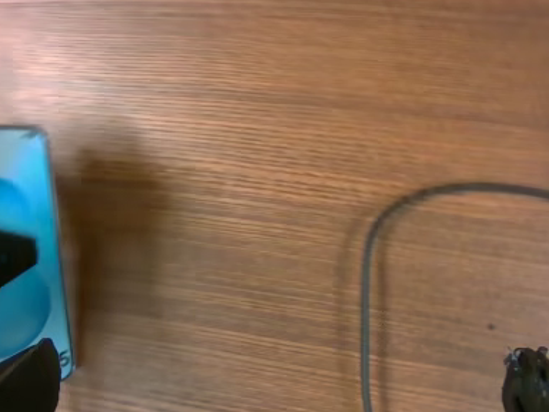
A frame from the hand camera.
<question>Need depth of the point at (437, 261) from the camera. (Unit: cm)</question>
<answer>25.1 cm</answer>
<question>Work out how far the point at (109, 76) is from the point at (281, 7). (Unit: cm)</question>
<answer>11.0 cm</answer>
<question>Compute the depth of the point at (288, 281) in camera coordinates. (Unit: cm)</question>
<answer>26.0 cm</answer>
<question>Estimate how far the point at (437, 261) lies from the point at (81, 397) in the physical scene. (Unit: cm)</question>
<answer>21.9 cm</answer>
